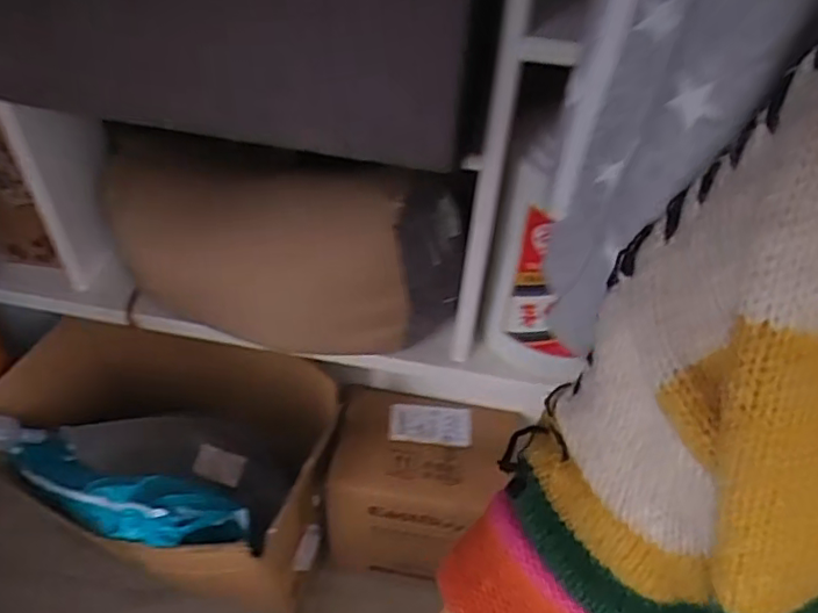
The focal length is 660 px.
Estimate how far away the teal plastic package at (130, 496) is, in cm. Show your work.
Edge pixels: (9, 461), (246, 539)
Physical size ≈ 34.6 cm
Apparent size = √((246 − 9)² + (539 − 461)²) = 250 px
Depth = focal length × physical size ÷ apparent size = 660 × 34.6 ÷ 250 = 91.3 cm
